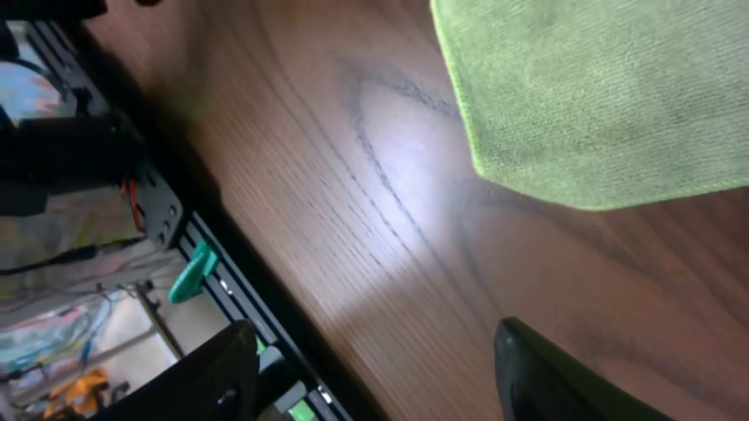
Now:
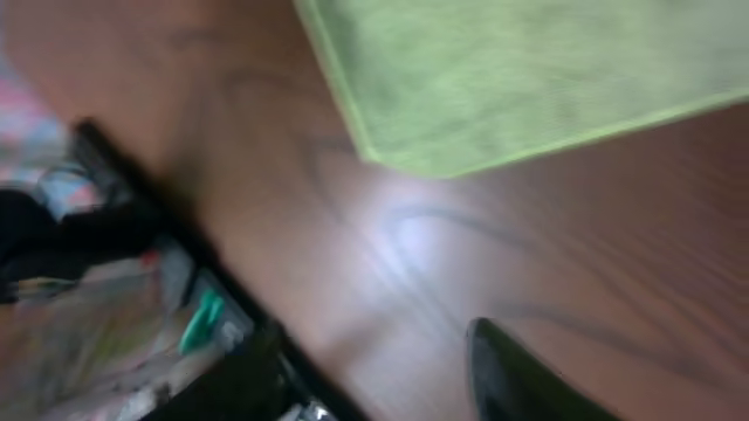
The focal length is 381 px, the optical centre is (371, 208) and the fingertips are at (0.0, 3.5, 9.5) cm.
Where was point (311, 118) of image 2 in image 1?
[365, 38]
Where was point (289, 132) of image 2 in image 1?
[330, 54]
